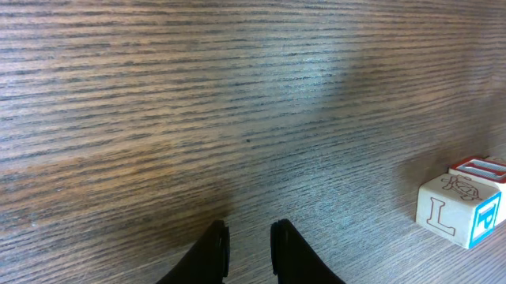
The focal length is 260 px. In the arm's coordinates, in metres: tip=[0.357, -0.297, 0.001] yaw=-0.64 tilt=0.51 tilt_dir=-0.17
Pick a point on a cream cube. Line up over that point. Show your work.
Cream cube: pixel (457, 209)
Where the gripper would land: (237, 217)
Gap right in the picture ≈ 0.126 m
Gap up in the picture ≈ -0.016 m (measured in the arm's xy plane; from this camera angle, the point appears above the landing spot)
Picture right, in the arm's axes = (cos(yaw), sin(yaw)) = (cos(-0.64), sin(-0.64)) = (0.802, -0.597)
Picture up, in the arm's axes = (-sin(yaw), cos(yaw)) = (0.597, 0.802)
Move = gap right · picture right + gap up · picture up = 0.126 · (0.802, -0.597) + (-0.016) · (0.597, 0.802) = (0.091, -0.088) m
New position = tip + move = (0.357, -0.297) + (0.091, -0.088) = (0.448, -0.385) m
Distance to move = √(0.091² + (-0.088)²) = 0.127 m
Lined up already (within 0.02 m)? 0.127 ≥ 0.02, so no
